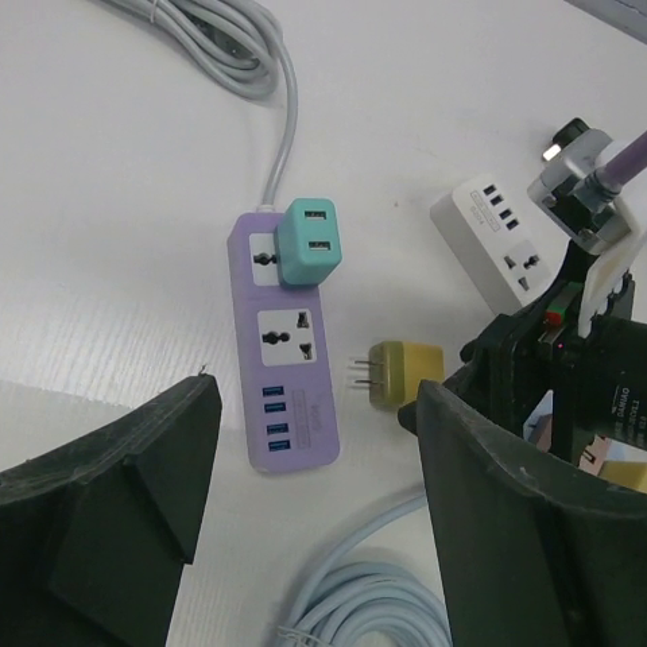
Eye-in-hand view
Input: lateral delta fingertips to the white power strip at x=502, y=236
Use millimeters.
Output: Right by 128 mm.
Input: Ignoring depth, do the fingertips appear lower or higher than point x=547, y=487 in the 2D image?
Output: Higher.
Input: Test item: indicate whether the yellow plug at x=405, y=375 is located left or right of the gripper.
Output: Right.
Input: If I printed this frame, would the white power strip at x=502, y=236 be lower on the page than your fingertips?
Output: No.
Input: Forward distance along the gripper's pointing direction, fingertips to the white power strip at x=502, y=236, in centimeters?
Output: 21.8 cm.
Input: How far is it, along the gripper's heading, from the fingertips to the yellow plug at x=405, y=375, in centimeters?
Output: 11.0 cm.
